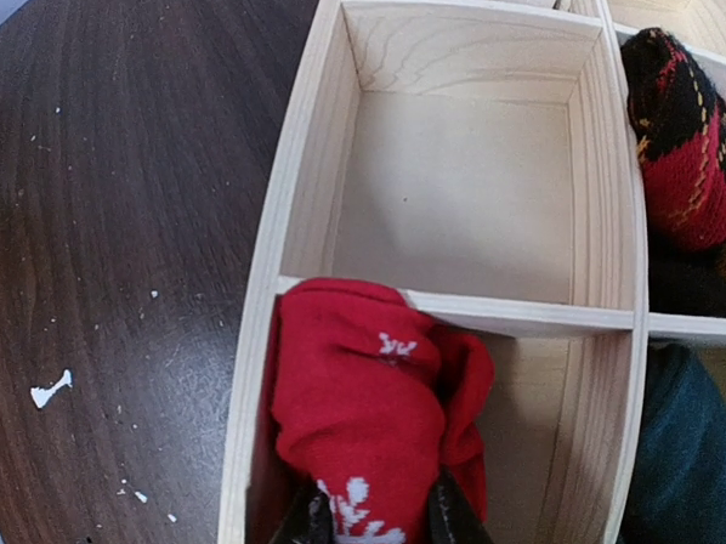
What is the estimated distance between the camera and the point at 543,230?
122 millimetres

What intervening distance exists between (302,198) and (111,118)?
0.451ft

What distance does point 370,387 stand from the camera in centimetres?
7.2

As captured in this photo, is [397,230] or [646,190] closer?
[646,190]

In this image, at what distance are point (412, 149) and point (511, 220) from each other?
1.58 inches

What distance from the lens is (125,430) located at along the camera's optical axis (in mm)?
131

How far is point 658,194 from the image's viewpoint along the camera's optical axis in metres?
0.08

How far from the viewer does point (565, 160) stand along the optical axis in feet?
0.41

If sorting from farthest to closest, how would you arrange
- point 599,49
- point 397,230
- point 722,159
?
point 397,230, point 599,49, point 722,159

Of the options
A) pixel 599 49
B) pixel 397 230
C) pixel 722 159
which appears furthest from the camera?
pixel 397 230

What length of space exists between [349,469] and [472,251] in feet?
0.26

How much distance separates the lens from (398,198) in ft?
0.43

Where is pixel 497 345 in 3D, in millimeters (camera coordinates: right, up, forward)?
(40, -22, 118)

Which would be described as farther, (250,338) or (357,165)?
(357,165)

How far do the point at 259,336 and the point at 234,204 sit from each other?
0.250ft

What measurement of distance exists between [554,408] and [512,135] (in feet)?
0.29

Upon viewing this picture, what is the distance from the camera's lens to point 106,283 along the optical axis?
0.14m

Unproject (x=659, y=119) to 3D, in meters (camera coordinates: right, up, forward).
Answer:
(0.068, 0.035, 0.073)

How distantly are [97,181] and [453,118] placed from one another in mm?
150

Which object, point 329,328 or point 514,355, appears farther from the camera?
point 514,355

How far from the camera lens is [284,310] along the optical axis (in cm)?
8.0

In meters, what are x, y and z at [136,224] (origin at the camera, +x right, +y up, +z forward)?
(-0.089, 0.018, 0.146)

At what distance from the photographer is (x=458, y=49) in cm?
11.2
